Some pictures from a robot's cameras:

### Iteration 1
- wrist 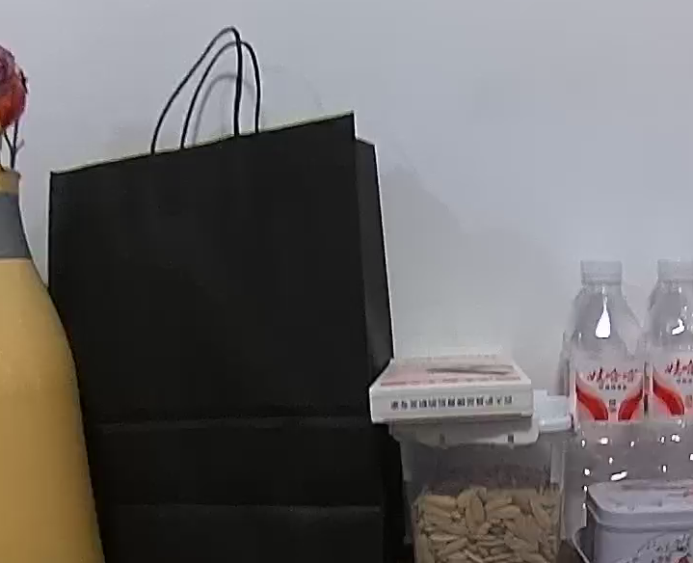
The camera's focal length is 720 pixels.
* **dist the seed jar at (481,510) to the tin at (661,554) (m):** 0.12
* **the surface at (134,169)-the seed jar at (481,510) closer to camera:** seed jar at (481,510)
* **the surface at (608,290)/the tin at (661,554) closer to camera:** tin at (661,554)

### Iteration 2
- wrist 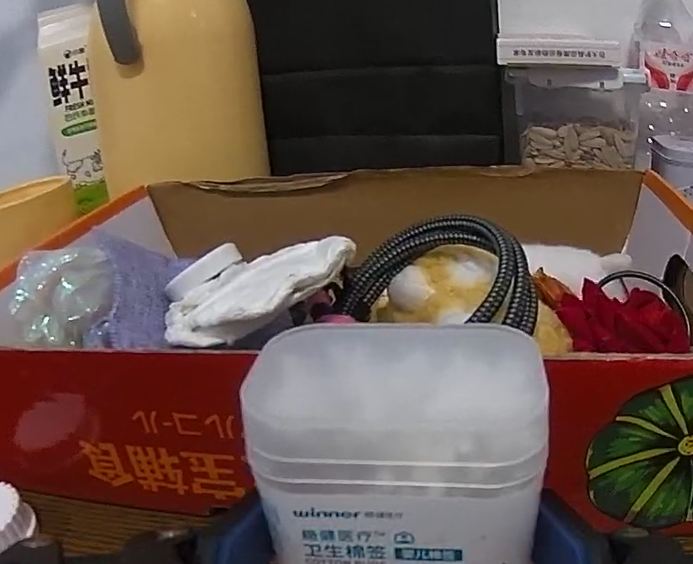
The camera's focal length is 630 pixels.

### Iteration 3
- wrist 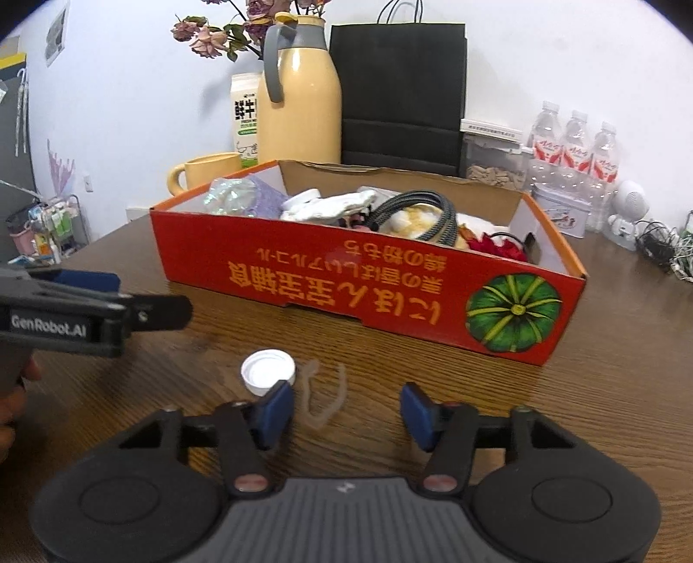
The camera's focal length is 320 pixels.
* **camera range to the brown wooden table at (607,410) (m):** 0.15
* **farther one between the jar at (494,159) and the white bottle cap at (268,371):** jar
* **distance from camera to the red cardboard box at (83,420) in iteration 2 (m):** 0.20
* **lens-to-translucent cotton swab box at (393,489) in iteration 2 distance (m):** 0.11
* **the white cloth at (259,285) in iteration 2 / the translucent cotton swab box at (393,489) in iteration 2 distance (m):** 0.14
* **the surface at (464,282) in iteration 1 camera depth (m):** 0.57
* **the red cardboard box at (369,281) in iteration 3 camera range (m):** 0.20
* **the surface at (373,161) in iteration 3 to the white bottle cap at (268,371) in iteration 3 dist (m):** 0.48
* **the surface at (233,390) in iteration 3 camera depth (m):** 0.17
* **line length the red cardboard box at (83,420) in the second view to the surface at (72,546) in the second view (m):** 0.05
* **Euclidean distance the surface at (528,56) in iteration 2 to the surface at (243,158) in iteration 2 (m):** 0.23
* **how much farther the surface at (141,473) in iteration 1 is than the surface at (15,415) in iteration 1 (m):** 0.11
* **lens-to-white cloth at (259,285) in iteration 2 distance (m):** 0.24
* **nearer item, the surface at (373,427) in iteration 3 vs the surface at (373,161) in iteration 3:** surface at (373,427) in iteration 3
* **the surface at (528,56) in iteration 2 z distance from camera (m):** 0.44
